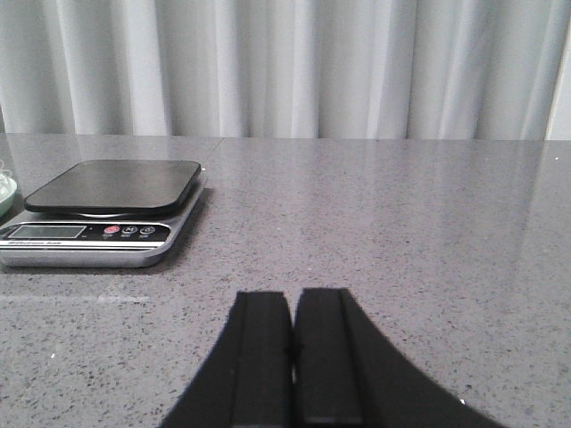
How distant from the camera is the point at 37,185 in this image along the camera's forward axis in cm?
53.9

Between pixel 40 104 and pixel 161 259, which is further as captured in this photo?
pixel 40 104

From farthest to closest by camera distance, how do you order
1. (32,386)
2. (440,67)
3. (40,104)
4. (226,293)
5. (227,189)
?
(40,104)
(440,67)
(227,189)
(226,293)
(32,386)

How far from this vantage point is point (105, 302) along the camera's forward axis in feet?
1.001

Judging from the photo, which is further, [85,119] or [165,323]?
[85,119]

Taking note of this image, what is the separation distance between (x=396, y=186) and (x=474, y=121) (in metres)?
0.335

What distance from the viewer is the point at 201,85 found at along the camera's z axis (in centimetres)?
78.7

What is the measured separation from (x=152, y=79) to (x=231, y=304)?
1.883ft

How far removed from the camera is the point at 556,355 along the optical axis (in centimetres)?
25.9

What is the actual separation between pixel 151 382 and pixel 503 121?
75.7cm

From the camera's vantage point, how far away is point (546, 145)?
29.33 inches

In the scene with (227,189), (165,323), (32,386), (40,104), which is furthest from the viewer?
(40,104)

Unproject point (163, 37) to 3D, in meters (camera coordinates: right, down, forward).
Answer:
(-0.201, -0.282, 0.747)

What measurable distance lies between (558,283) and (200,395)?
1.123 feet

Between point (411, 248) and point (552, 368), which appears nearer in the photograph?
point (552, 368)

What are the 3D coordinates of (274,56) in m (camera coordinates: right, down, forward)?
(-0.014, -0.253, 0.757)

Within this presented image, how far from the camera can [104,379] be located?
239 millimetres

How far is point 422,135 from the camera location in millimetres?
796

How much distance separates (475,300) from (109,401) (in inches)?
9.52

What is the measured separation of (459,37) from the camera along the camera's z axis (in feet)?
2.364

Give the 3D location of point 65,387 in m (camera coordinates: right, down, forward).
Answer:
(-0.114, 0.097, 0.233)

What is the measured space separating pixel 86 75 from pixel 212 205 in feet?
1.504

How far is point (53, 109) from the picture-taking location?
813 millimetres
